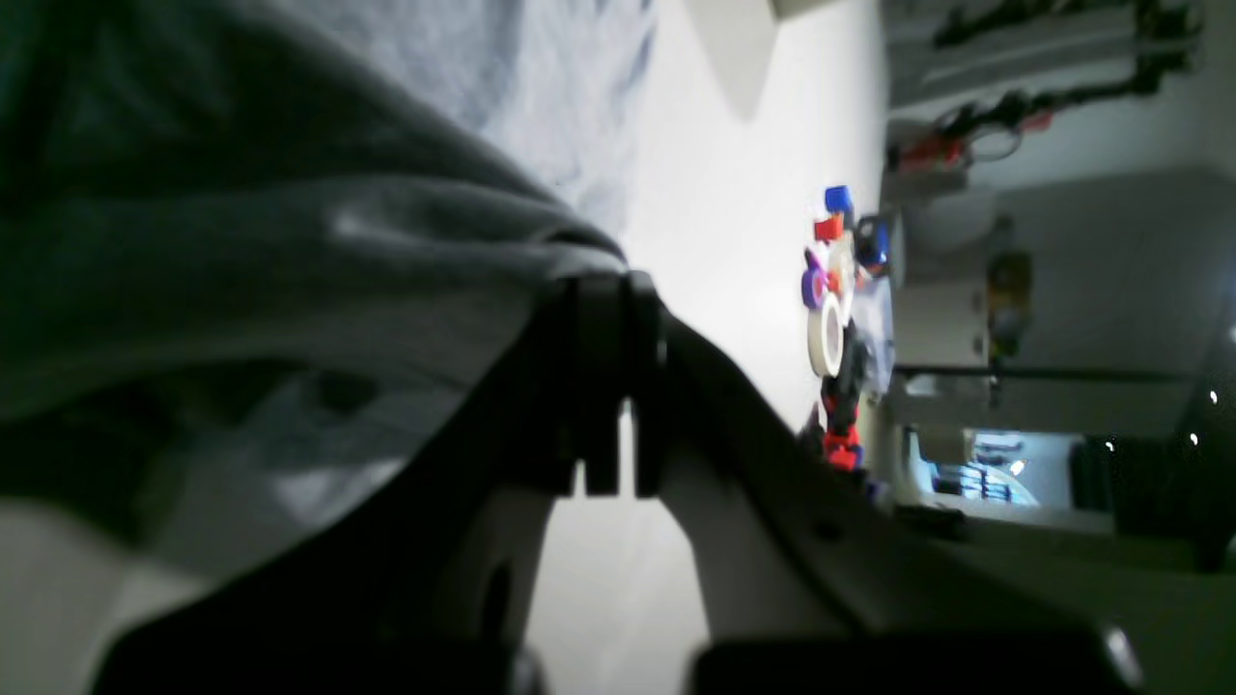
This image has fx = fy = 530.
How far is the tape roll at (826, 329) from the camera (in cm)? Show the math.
Physical span ≈ 11.2 cm
Opposite edges: (825, 297), (825, 375)
Apparent span = 375 - 297 = 78 px
Distance from the camera = focal length × physical span / apparent span = 530 × 11.2 / 78 = 76.1 cm
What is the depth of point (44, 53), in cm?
11.3
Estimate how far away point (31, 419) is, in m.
0.117
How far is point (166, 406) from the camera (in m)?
0.137
